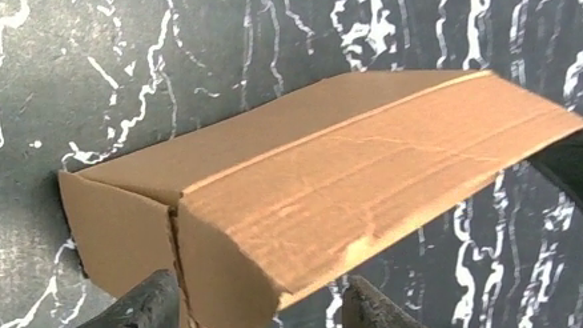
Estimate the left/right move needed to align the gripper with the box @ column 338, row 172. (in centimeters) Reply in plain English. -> The lateral move that lines the hand up with the box @ column 338, row 172 is 2.7 cm right.
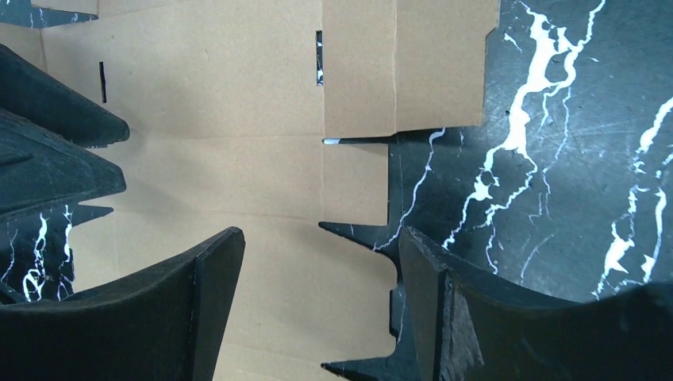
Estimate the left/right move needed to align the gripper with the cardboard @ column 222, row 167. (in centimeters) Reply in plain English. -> The lateral move that lines the hand up with the cardboard @ column 222, row 167 is 6.6 cm left.
